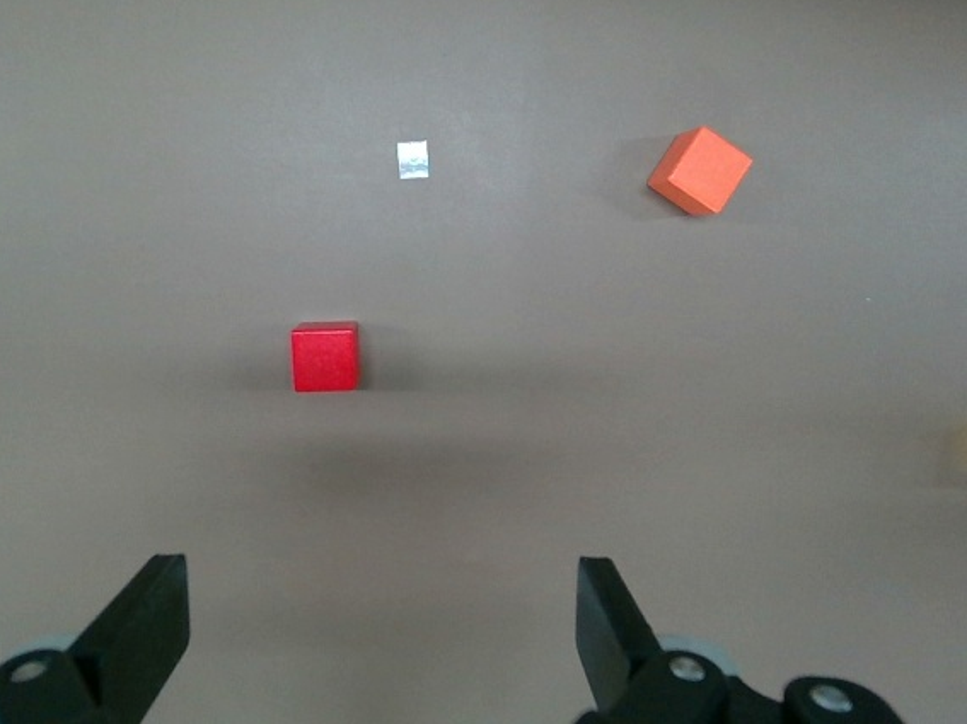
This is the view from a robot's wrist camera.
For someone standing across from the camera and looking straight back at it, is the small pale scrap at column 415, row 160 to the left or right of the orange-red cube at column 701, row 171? right
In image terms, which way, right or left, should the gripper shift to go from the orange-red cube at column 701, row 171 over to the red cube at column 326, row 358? left
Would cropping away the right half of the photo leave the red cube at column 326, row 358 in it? yes
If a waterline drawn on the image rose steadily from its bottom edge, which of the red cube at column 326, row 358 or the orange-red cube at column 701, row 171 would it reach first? the red cube
